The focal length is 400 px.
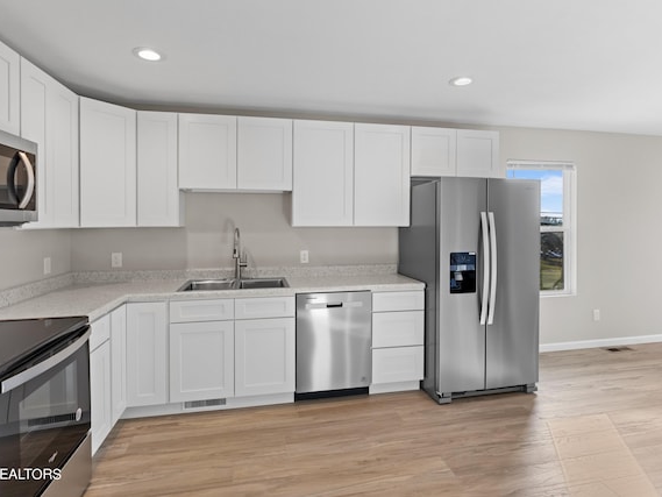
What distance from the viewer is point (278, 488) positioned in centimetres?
211

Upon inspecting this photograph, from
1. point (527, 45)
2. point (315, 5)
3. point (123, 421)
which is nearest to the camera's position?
point (315, 5)

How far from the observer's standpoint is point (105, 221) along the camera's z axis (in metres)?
2.90

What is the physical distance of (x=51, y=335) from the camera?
5.48 feet

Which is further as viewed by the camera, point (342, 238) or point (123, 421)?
point (342, 238)

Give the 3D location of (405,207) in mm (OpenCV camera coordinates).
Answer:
(662, -362, 3562)

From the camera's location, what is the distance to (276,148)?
3289 mm

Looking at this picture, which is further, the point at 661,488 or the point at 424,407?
the point at 424,407

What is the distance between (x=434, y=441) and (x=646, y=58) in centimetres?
274

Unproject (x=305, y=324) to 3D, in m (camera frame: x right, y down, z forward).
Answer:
(-0.20, 0.58, 3.07)

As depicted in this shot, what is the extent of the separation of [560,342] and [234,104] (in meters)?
4.15

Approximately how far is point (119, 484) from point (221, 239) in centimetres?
197

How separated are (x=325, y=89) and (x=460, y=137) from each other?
1407 mm

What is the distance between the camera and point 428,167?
361cm

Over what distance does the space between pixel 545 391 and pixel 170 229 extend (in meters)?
3.48

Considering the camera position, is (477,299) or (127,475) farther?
(477,299)

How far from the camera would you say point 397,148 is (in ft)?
11.6

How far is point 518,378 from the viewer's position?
3302 millimetres

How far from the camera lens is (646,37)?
2211mm

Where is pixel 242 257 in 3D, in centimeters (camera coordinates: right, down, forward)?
(-79, 8, 356)

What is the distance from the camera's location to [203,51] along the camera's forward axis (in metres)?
2.38

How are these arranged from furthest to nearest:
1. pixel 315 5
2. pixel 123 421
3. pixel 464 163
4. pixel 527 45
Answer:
pixel 464 163
pixel 123 421
pixel 527 45
pixel 315 5

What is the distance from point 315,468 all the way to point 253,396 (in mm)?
937
